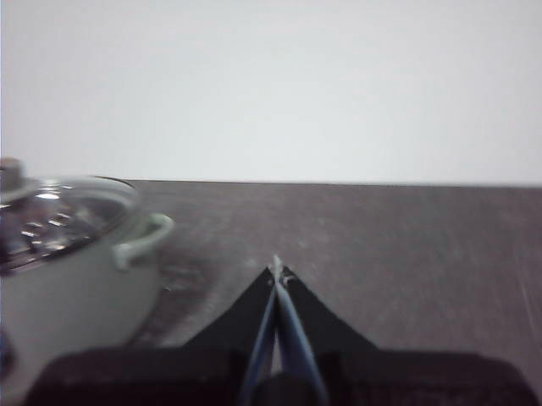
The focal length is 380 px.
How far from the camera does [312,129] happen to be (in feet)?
2.58

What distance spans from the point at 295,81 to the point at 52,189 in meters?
0.48

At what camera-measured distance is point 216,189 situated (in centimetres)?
81.4

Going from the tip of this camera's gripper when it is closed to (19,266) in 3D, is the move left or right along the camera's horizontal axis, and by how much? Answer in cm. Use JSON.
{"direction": "left", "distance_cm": 19.0}

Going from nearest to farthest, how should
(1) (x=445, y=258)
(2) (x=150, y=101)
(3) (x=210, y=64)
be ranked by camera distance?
(1) (x=445, y=258) < (3) (x=210, y=64) < (2) (x=150, y=101)

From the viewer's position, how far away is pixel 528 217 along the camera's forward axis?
61.2cm

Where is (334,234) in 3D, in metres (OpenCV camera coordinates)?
(0.088, 0.052, 0.595)

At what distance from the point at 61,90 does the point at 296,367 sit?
3.127 ft

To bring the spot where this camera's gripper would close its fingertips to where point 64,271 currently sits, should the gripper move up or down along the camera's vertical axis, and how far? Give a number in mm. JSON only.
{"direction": "down", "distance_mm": 29}

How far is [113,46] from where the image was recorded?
792 millimetres

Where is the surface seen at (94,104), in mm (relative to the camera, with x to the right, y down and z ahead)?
(-410, -218, 859)

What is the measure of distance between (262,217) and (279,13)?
377 mm

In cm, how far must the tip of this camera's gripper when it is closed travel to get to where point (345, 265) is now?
39.4

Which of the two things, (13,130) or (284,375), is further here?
(13,130)

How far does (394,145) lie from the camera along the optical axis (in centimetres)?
76.2

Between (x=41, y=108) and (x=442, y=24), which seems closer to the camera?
(x=442, y=24)

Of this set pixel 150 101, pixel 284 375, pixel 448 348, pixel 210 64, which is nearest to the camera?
pixel 284 375

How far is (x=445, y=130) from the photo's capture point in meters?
0.73

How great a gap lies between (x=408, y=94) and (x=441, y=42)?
0.326ft

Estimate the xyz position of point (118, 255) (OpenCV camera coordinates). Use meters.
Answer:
(-0.140, 0.047, 0.337)

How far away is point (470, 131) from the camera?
2.373 ft

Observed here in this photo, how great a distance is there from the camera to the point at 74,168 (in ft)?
3.08

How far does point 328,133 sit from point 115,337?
1.857 feet

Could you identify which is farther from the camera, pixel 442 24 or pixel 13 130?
pixel 13 130

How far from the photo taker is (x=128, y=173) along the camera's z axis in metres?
0.91

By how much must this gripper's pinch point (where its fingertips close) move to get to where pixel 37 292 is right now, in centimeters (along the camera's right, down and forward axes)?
(-18.1, 4.3, 15.6)

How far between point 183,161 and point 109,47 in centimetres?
27.5
